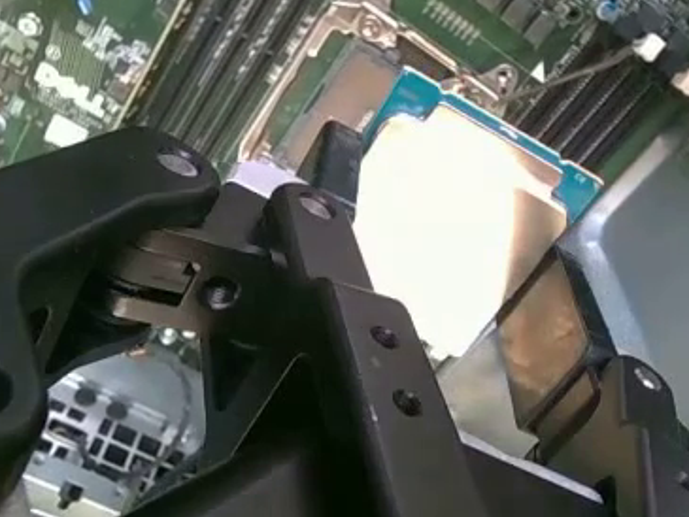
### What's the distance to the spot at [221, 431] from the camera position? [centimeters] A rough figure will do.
The spot at [221, 431] sits about 10 centimeters away.

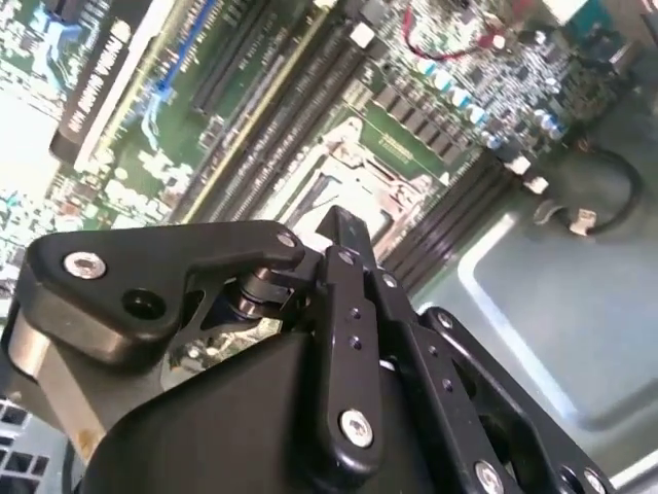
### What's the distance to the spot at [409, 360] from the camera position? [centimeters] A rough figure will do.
The spot at [409, 360] sits about 9 centimeters away.

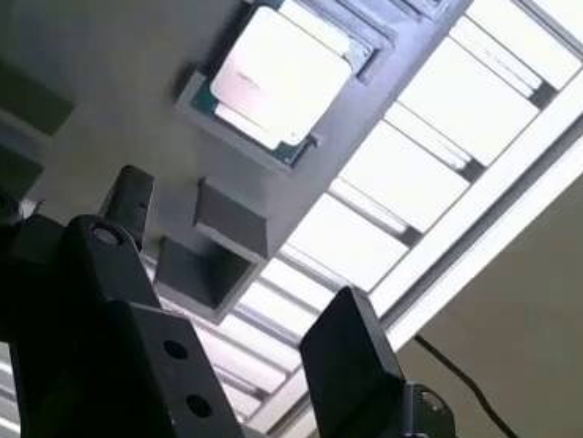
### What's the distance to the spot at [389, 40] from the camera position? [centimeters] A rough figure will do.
The spot at [389, 40] sits about 25 centimeters away.

